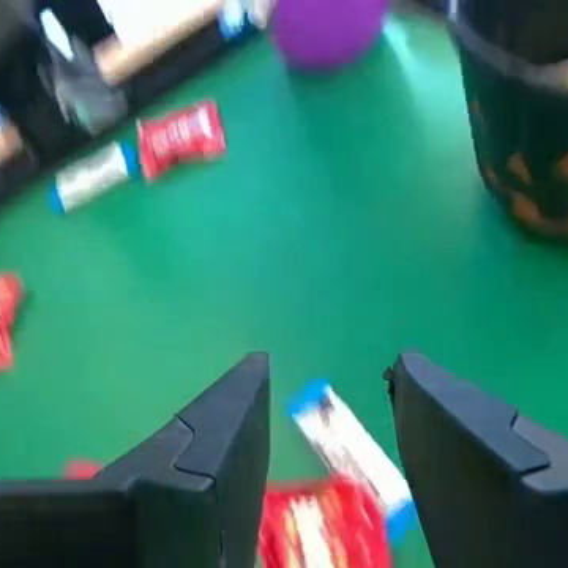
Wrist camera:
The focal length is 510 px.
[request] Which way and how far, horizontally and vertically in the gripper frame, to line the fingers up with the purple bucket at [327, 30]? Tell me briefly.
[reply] It's 24 mm to the right and 107 mm up.
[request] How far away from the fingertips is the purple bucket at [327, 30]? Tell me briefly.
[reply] It's 419 mm.
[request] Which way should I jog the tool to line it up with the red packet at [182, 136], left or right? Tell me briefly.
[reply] Left!
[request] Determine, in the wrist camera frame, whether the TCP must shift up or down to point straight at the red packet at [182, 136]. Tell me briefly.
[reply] In the picture, up.
